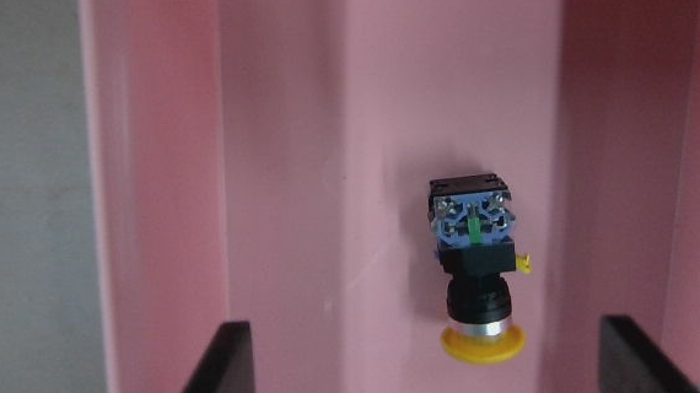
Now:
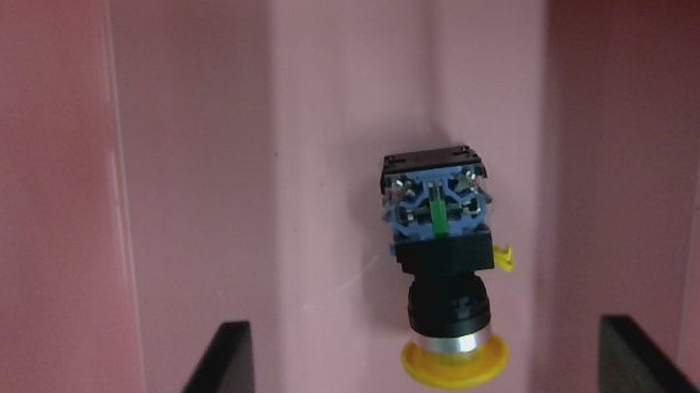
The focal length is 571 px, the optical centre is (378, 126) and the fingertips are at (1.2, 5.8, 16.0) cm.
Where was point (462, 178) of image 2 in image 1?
[492, 201]
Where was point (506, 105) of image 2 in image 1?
[526, 142]
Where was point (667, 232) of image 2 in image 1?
[653, 245]
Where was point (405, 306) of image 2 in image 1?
[445, 299]
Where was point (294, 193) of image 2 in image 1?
[357, 208]
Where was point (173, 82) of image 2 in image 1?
[268, 120]
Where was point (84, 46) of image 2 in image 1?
[205, 91]
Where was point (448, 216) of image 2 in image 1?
[481, 230]
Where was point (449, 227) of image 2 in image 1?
[482, 238]
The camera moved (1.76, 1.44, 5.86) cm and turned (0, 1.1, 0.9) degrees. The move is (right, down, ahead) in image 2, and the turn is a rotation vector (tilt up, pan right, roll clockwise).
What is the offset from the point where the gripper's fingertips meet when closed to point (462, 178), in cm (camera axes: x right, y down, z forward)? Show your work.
Match in image 1: (492, 201)
Lens distortion: small
With the camera's turn undone = (492, 201) rotated by (0, -1.1, -0.9) degrees = (482, 199)
Disparity in y = 199 - 178 = 21 px
Pixels from centre = 199 - 126 = 73 px
Depth = (focal length * move down - pixels from centre * move ahead) / disparity = (571 * 1.44 - 73 * 5.86) / 21 = (822.24 - 427.78) / 21 = 394.46 / 21 = 18.8 cm
Right of the camera = (x - centre x) * depth / focal length = (462 - 378) * 18.8 / 571 = 2.8 cm
Down from the camera = (y - centre y) * depth / focal length = (178 - 126) * 18.8 / 571 = 1.7 cm
Offset = (right, down, depth) - fingertips = (2.8, 1.7, 18.8) - (1.2, 5.8, 16.0) = (1.6, -4.1, 2.8) cm
Between the fingers? no
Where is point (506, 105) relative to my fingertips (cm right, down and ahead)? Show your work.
Match in image 1: (526, 142)
Lens distortion: small
With the camera's turn undone = (526, 142) rotated by (0, -1.1, -0.9) degrees = (515, 140)
Disparity in y = 140 - 105 = 35 px
Pixels from centre = 140 - 126 = 14 px
Depth = (focal length * move down - pixels from centre * move ahead) / disparity = (571 * 1.44 - 14 * 5.86) / 35 = (822.24 - 82.04) / 35 = 740.2 / 35 = 21.1 cm
Right of the camera = (x - centre x) * depth / focal length = (506 - 378) * 21.1 / 571 = 4.7 cm
Down from the camera = (y - centre y) * depth / focal length = (105 - 126) * 21.1 / 571 = -0.8 cm
Offset = (right, down, depth) - fingertips = (4.7, -0.8, 21.1) - (1.2, 5.8, 16.0) = (3.5, -6.6, 5.1) cm
Between the fingers? no
